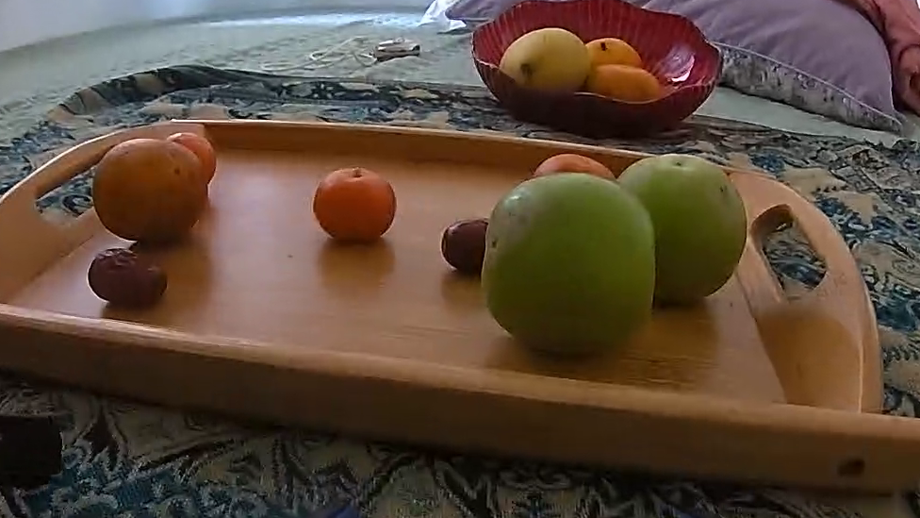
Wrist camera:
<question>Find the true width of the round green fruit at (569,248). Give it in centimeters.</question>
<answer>5.1 cm.</answer>
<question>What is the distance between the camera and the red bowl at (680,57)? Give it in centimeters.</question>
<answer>58.7 cm.</answer>
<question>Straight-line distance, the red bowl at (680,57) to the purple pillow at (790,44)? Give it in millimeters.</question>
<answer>327 mm.</answer>
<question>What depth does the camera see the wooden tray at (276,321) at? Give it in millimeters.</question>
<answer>237 mm.</answer>
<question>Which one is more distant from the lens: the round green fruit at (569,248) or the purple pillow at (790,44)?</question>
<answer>The purple pillow.</answer>
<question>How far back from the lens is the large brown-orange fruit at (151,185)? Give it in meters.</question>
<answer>0.252 m.</answer>
